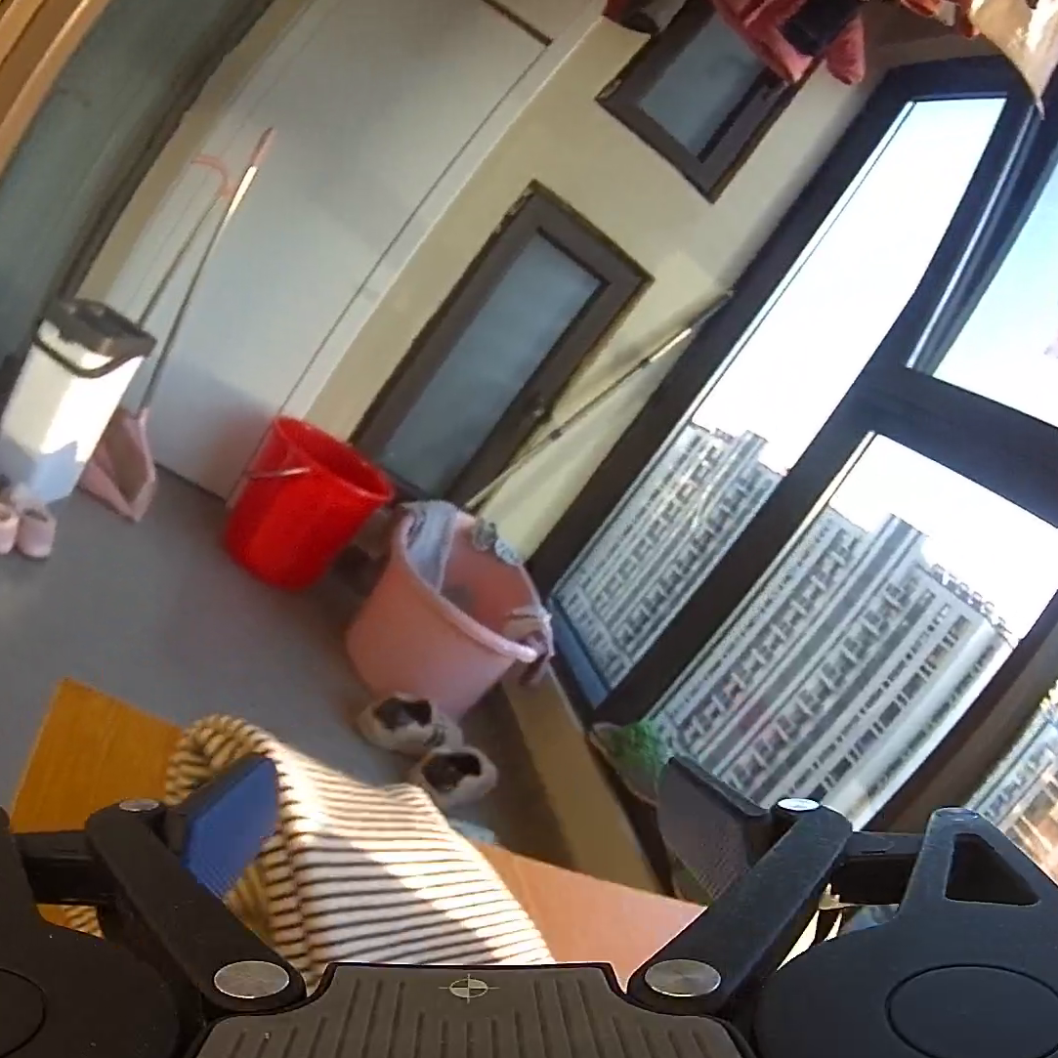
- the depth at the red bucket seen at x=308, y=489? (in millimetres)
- 1599 millimetres.
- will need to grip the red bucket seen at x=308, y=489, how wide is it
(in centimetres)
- 30.0 centimetres.
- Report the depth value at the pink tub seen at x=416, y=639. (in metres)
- 1.563 metres.
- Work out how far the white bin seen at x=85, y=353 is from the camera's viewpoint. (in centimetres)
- 115.3 centimetres.
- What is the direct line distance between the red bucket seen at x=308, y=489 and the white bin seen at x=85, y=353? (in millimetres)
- 600 millimetres.
